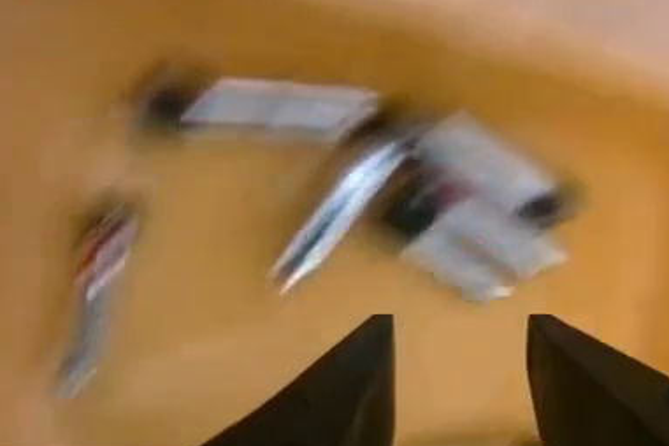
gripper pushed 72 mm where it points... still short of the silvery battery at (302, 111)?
no
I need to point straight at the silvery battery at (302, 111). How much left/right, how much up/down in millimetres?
Go 38 mm left and 37 mm up.
